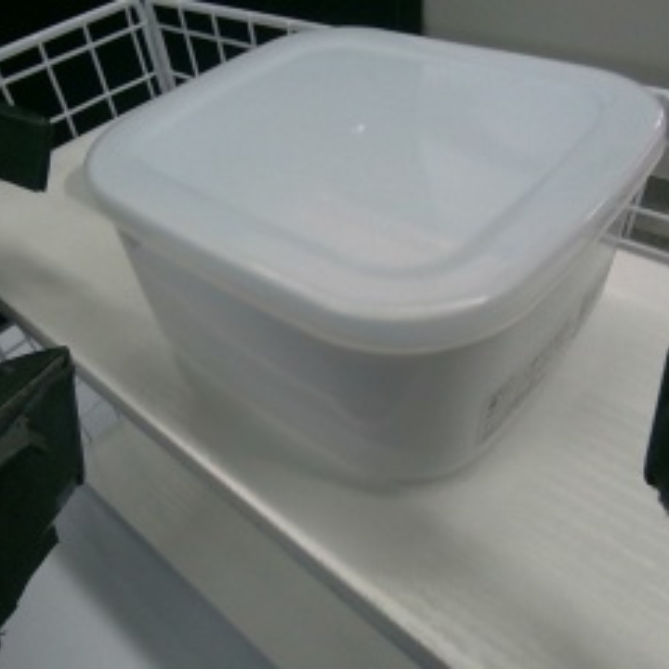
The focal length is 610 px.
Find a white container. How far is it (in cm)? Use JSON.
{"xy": [413, 271], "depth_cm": 11.2}
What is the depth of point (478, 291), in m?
0.106
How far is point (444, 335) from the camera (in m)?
0.105
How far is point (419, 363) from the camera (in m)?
0.116
